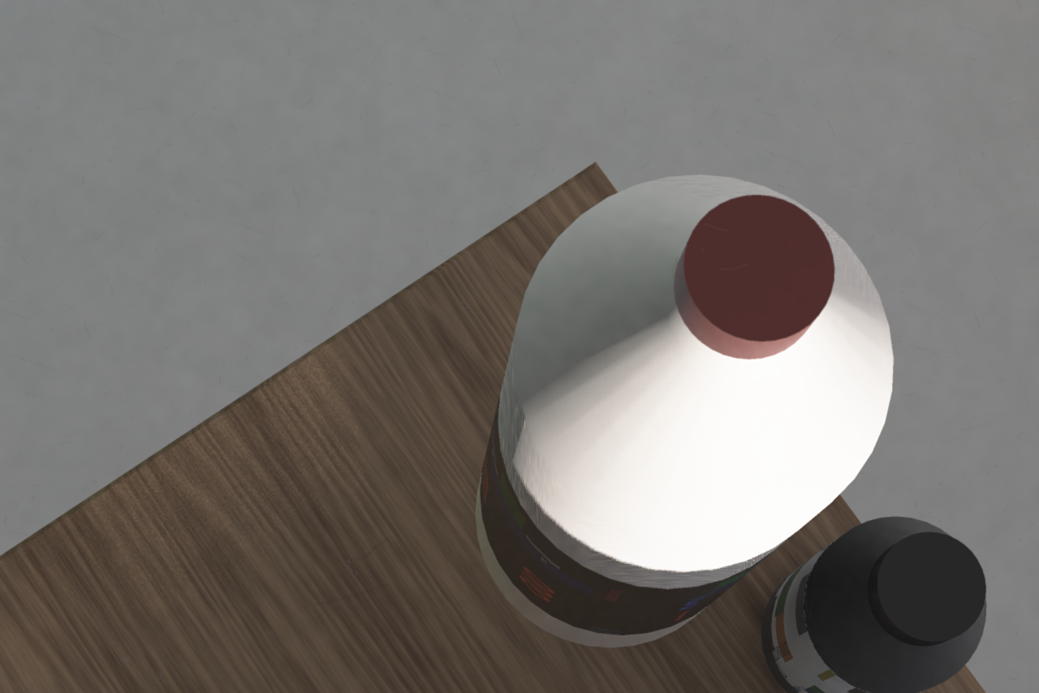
Question: is the point at (411, 38) closer than 330 cm to the camera
Answer: yes

Question: Please compare the point at (528, 608) and the bottle @ (877, 612) and say which is nearer to the camera.
Answer: the bottle @ (877, 612)

Question: Who's farther from the camera here, the point at (557, 248) or the point at (1019, 467)?
Answer: the point at (1019, 467)

Question: The point at (663, 599): less than 30 cm from camera?
Answer: no

Question: I want to know how far the point at (742, 451) is from the camera. Answer in centimeters. No need to be exact.
Answer: 48 cm

Question: What depth does the camera see the point at (500, 562) at? Answer in centimeters. No need to be exact.
Answer: 69 cm

Question: I need the actual distance from the bottle @ (877, 612) to the point at (1019, 467), not the on-screen one. Answer in centimeters. No need to be exact.
Answer: 102 cm

Question: How far is the point at (557, 248) to the point at (663, 599)? Answer in centimeters. No need to be exact.
Answer: 13 cm

